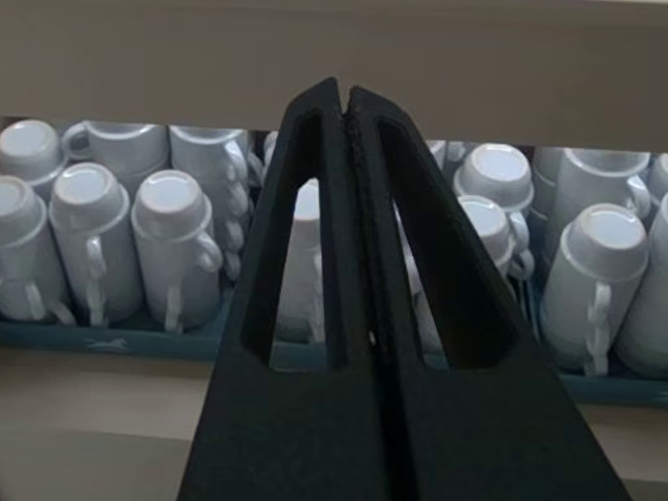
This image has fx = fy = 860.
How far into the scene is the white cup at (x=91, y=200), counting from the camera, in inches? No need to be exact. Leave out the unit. 30
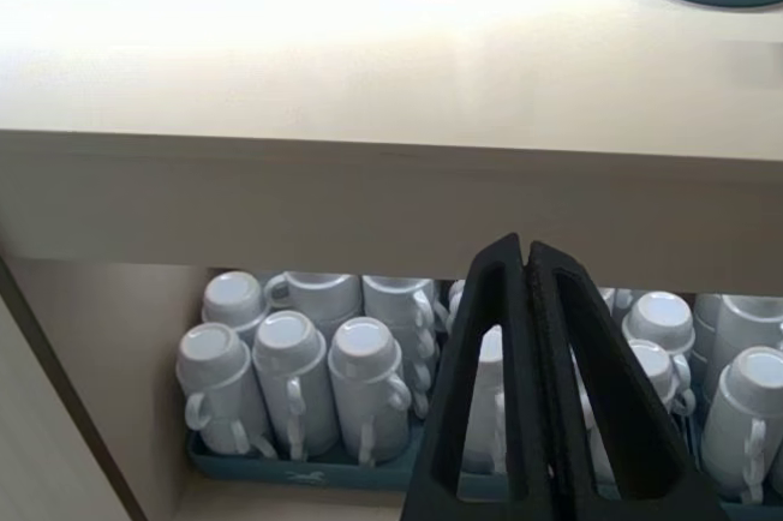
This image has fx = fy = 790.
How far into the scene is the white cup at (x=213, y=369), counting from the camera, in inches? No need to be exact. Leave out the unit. 29
